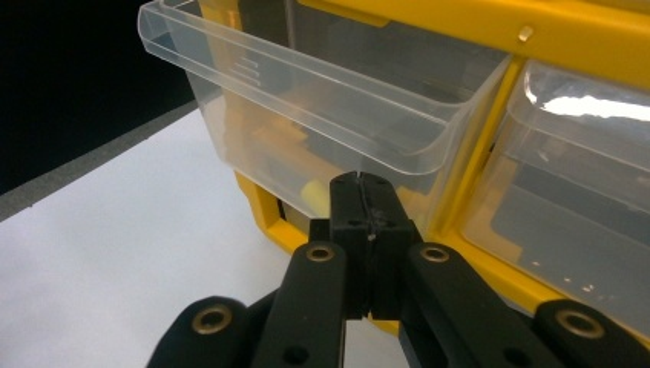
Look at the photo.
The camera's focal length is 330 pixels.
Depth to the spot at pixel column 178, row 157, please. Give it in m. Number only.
0.359
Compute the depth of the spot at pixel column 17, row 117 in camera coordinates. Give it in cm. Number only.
94.1
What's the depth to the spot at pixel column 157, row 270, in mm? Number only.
271
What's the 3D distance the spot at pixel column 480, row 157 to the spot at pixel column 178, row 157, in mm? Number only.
326
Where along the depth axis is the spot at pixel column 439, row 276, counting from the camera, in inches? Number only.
2.6
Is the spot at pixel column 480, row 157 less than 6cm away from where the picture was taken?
No.
